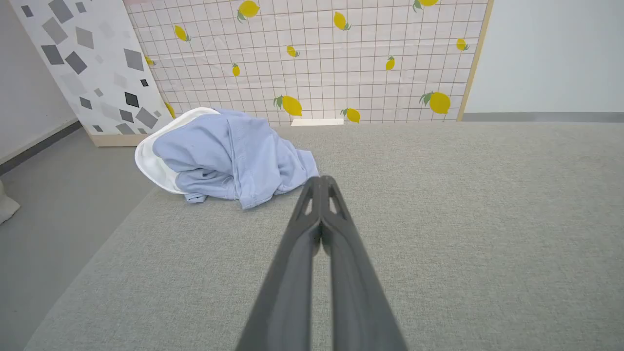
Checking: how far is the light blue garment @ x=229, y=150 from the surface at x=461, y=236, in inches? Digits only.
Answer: 11.5
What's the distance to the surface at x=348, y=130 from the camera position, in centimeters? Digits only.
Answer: 47.0
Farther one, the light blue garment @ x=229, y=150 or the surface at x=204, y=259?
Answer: light blue garment @ x=229, y=150
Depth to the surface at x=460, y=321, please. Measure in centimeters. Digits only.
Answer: 19.0
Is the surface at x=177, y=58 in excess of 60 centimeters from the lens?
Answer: Yes.
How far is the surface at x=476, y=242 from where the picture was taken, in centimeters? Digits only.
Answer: 24.0
